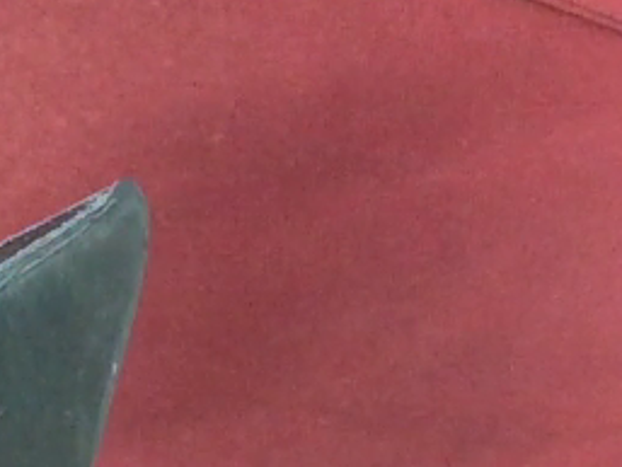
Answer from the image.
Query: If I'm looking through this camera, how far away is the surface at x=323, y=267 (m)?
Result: ~0.278 m
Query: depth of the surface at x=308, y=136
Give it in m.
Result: ~0.274 m
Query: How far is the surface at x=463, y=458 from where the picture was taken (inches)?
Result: ~11.5 in
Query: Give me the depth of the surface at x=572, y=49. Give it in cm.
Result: ~28.9 cm
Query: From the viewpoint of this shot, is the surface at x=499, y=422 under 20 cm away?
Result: No
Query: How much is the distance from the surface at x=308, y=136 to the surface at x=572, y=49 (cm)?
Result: ~8.9 cm
